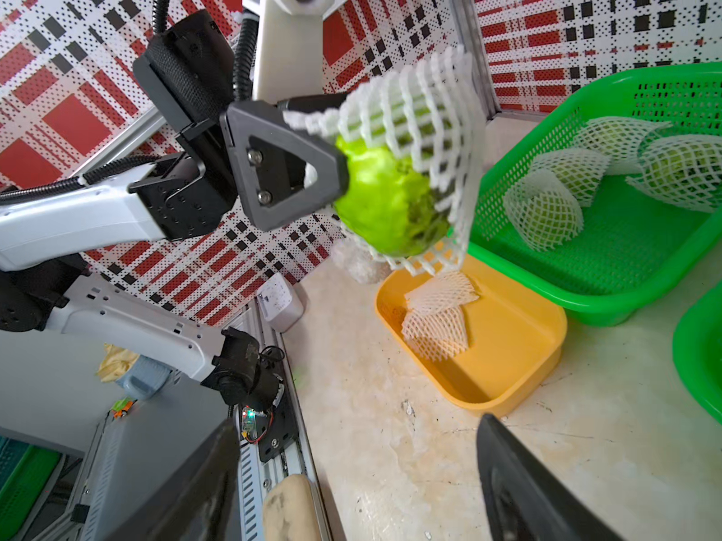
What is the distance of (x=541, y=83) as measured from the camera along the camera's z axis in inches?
26.08

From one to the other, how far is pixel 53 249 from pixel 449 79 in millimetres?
384

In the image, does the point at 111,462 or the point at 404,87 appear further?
the point at 111,462

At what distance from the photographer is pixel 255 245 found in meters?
0.739

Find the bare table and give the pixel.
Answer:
[384, 375]

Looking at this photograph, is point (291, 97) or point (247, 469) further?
point (247, 469)

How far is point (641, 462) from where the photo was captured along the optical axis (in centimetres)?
28.7

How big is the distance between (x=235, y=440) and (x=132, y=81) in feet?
2.188

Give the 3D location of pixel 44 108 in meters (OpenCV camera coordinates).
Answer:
(-0.534, -0.254, 0.489)

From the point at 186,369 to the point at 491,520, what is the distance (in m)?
0.447

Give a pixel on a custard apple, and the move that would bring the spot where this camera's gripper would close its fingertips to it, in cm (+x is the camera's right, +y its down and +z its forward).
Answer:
(388, 206), offset (1.3, -7.3, 2.7)

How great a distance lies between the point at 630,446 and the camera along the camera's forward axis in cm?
29.7

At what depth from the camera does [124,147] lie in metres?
0.532

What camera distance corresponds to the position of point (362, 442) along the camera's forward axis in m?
0.423

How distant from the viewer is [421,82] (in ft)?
0.402

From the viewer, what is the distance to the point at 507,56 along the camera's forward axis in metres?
0.684

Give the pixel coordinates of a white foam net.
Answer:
[420,117]

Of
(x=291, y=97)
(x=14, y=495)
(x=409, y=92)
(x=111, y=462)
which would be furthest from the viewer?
(x=14, y=495)

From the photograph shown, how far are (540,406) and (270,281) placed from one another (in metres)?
0.571

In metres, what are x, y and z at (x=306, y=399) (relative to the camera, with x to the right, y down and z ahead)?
(-0.093, 0.204, 0.515)
